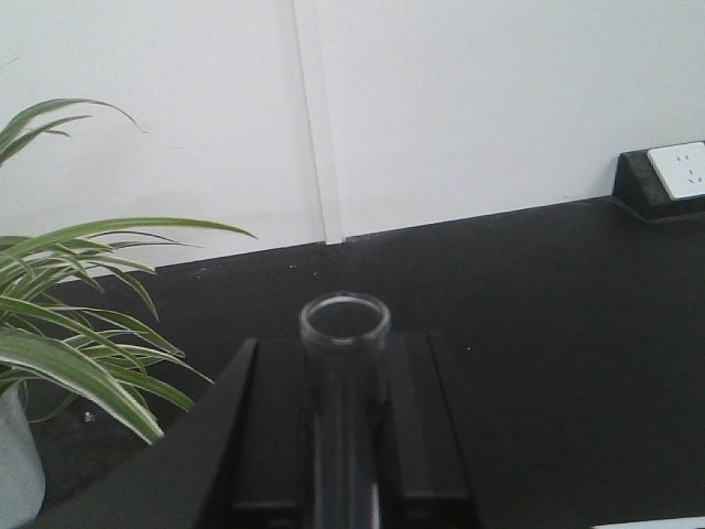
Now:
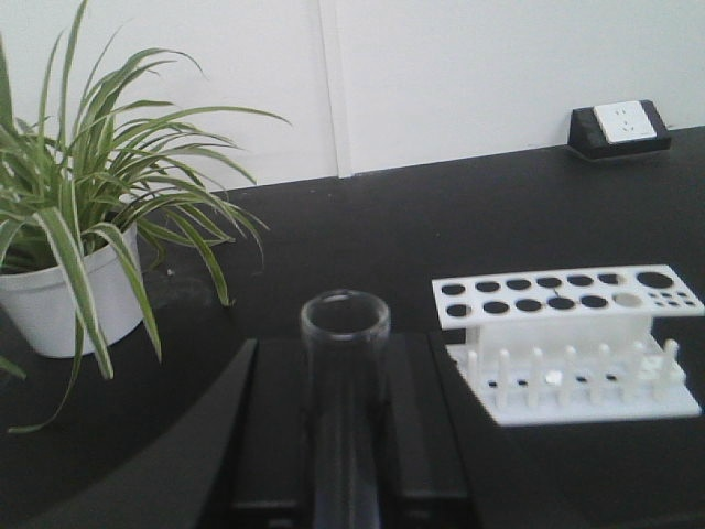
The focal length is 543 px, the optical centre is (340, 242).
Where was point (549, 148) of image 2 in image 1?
[589, 200]
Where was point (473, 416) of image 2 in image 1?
on the gripper
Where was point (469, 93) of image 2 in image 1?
[492, 135]
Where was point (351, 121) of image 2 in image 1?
[341, 174]
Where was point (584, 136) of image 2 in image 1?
[638, 188]
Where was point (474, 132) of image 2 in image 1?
[496, 183]
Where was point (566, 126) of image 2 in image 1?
[612, 173]
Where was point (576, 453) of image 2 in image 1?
out of view
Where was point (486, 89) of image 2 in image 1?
[513, 131]
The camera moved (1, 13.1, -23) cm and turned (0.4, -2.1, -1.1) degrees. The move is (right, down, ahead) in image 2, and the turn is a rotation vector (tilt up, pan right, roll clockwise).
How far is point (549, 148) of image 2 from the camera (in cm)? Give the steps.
Match in image 1: (589, 200)
Lens distortion: small
Without the rotation = (589, 200) rotated by (-0.4, 2.1, 1.1) degrees = (614, 208)
Parallax in x = 614 − 549 = 65 px
Pixels from centre = 614 − 340 = 274 px
Depth = (focal length × move right − pixels from centre × move ahead) / parallax = (543 × 1 − 274 × (-23)) / 65 = (543 − (-6302)) / 65 = 6845 / 65 = 105.3 cm
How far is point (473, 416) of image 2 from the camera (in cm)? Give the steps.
Match in image 1: it moves with the camera, so can't triangulate
Depth by eye ≈ 8.7 cm
